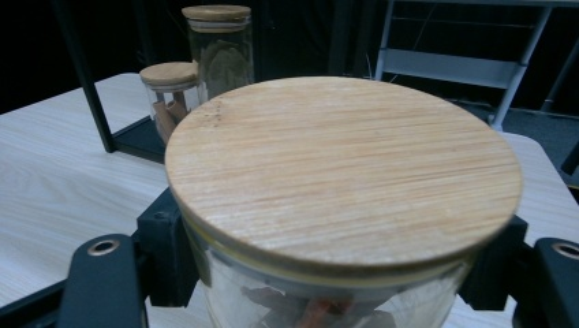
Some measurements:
[INFO] sensor-to-surface at (x=507, y=81) distance: 166.8 cm
[INFO] the surface at (x=503, y=157)–the wooden-lidded jar seen at (x=342, y=179) distance: 3.9 cm
[INFO] the surface at (x=160, y=127) compared to the wooden-lidded jar seen at (x=342, y=179), nearer: the wooden-lidded jar seen at (x=342, y=179)
[INFO] farther-by the surface at (x=168, y=94) vs the surface at (x=316, y=170): 26.6 cm
[INFO] the surface at (x=503, y=157) or the surface at (x=145, y=198) farther away: the surface at (x=145, y=198)
